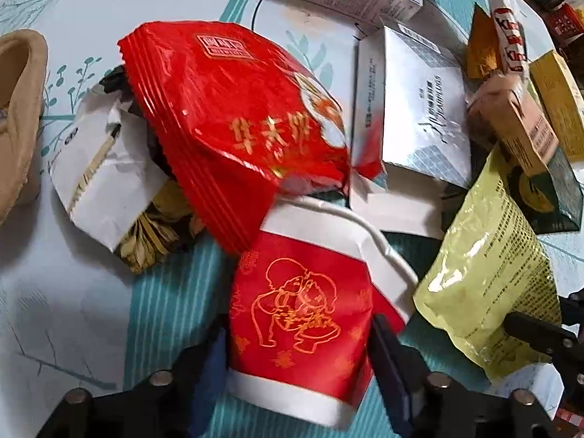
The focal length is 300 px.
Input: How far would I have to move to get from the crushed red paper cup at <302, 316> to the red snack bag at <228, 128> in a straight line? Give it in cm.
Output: 6.4
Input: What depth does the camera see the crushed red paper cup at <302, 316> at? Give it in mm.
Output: 99
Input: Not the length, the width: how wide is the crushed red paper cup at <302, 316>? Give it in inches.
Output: 2.1
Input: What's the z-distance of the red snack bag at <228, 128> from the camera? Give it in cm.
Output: 8.3
